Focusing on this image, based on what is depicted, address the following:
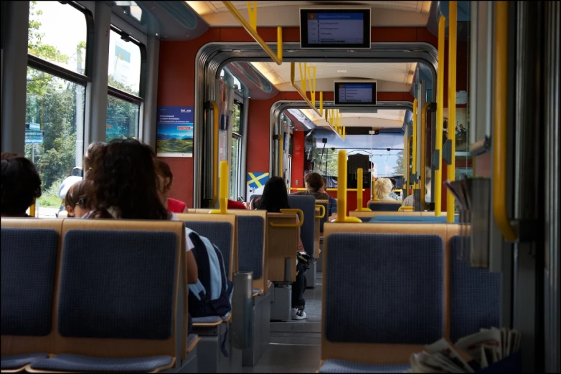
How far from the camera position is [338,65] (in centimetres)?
1156

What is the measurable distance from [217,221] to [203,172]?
384 cm

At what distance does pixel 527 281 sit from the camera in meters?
2.11

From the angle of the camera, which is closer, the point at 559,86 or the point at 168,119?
the point at 559,86

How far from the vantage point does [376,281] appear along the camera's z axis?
280cm

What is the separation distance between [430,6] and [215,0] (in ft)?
3.26

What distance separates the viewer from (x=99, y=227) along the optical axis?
2.67 metres

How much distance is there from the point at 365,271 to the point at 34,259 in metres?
1.32

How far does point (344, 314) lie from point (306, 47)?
189 inches

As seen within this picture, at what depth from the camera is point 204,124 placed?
789 cm

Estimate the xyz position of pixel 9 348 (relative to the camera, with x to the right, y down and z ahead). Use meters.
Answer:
(-1.07, 0.64, 2.72)

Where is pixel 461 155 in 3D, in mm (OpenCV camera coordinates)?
(805, -139, 3049)

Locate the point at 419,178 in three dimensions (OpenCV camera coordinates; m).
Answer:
(1.47, -0.09, 7.25)

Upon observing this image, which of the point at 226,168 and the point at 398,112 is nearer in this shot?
the point at 226,168

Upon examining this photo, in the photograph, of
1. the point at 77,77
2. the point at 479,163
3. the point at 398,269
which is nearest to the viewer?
the point at 479,163

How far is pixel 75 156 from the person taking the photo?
5953 mm

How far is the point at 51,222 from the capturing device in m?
2.73

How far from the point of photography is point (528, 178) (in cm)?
207

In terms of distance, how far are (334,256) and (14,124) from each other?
104 inches

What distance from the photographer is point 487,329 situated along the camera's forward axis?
2.24 metres

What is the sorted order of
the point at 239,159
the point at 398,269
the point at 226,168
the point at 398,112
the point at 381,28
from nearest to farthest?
the point at 398,269, the point at 226,168, the point at 381,28, the point at 239,159, the point at 398,112

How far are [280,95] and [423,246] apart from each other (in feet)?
37.0

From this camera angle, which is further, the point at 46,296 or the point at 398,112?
the point at 398,112
